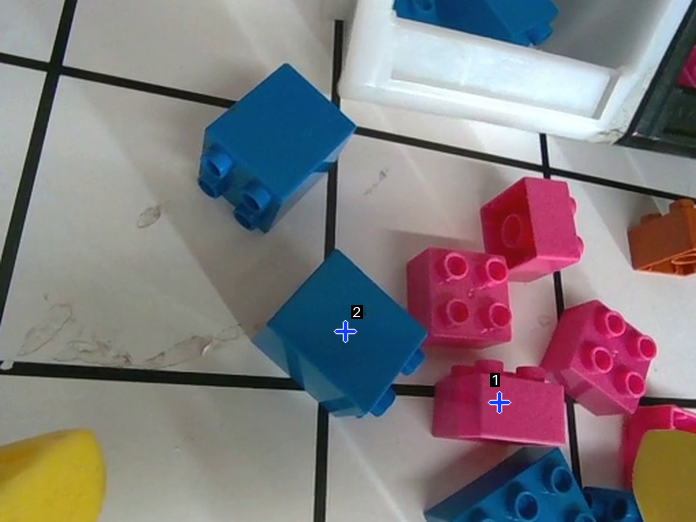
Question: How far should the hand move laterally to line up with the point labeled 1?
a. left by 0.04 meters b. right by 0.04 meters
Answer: b

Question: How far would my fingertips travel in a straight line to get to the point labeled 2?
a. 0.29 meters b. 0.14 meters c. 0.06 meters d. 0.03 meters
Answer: c

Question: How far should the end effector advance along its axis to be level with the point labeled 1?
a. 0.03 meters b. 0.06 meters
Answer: b

